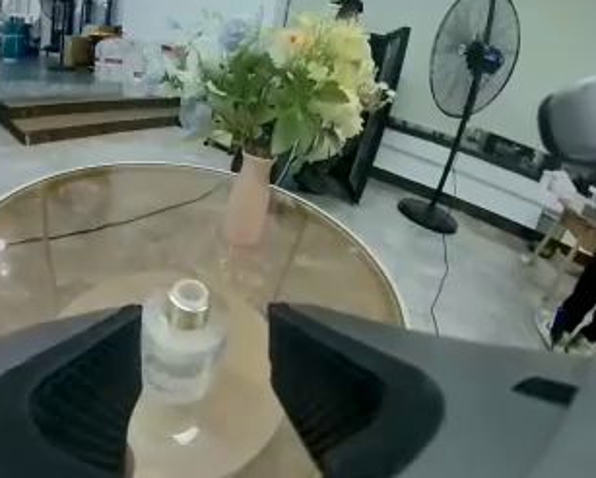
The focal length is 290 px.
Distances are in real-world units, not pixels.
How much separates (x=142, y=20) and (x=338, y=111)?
3857 mm

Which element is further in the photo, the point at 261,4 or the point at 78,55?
the point at 78,55

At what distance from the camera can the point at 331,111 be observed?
28.0 centimetres

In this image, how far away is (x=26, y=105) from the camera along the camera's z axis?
1279 mm

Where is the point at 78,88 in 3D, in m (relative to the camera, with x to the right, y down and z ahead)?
(-1.837, -1.250, 1.791)

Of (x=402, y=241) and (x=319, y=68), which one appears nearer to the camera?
(x=319, y=68)

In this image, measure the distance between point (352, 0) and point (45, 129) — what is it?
201.0 cm

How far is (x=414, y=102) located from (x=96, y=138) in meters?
2.492

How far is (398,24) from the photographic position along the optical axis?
2.022m

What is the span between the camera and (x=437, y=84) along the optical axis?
168.3 cm

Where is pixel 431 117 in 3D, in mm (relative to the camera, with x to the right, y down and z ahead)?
(1125, -907, 2276)

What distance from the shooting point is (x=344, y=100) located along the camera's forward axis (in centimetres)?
26.7

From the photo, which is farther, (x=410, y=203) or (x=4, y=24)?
(x=4, y=24)

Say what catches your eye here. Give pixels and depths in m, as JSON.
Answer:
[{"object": "pale pink vase", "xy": [247, 201], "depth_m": 0.382}]

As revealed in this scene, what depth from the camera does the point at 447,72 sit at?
1616 mm

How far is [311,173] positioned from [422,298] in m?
0.891

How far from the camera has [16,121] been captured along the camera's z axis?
1239 mm

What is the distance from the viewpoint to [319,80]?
0.229m
